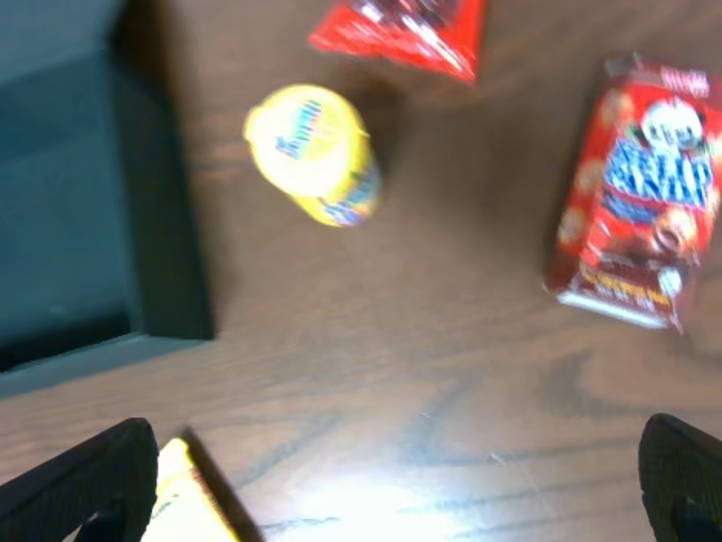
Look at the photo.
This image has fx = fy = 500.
Looking down the gripper's axis, the fingertips are behind the red packet located at 656,158 by 20.2 centimeters.
The planar move that aligns the end effector with the red packet located at 656,158 is 14.5 centimeters to the right and 1.6 centimeters up.
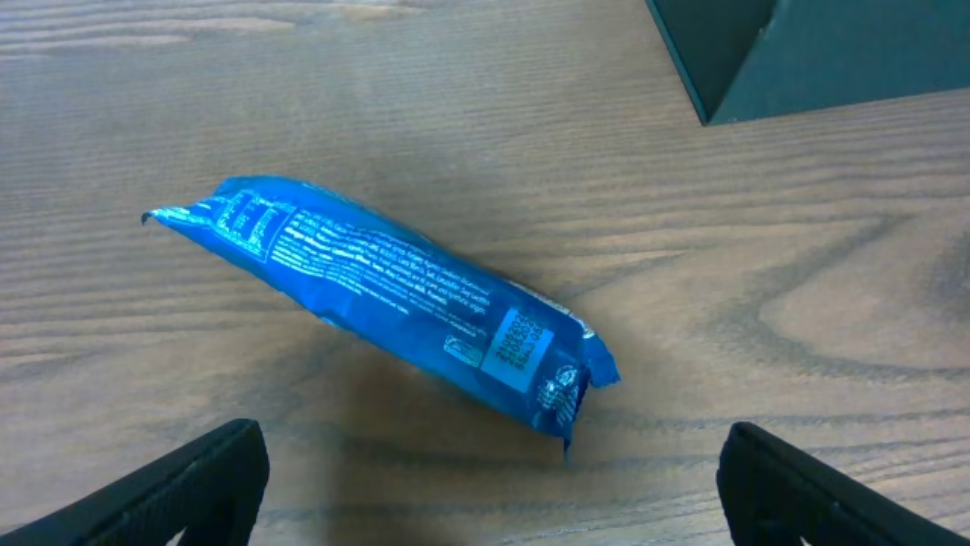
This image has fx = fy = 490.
Looking down the gripper's axis, the fingertips are behind the blue packet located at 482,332 by 6.9 centimeters.
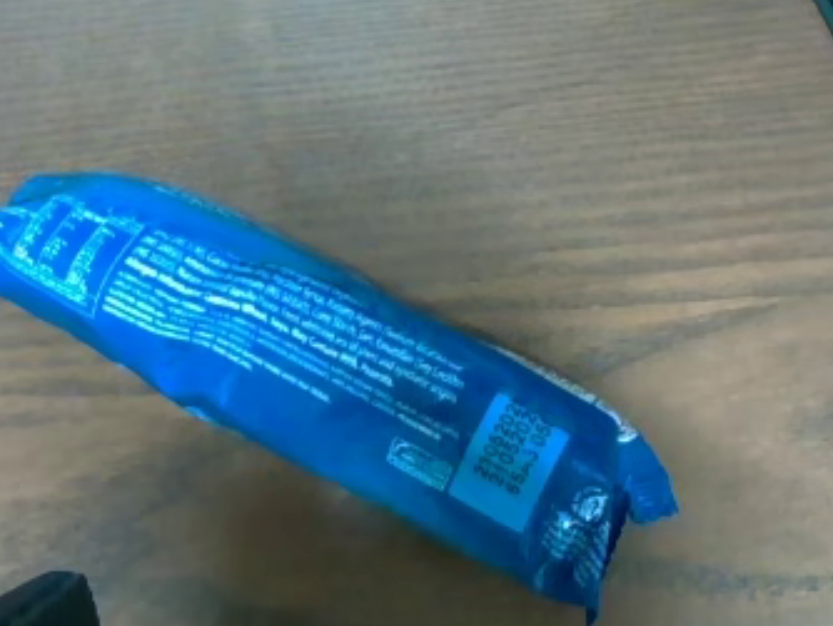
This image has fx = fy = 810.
Looking down the gripper's axis, the fingertips are behind the blue packet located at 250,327 by 8.8 centimeters.
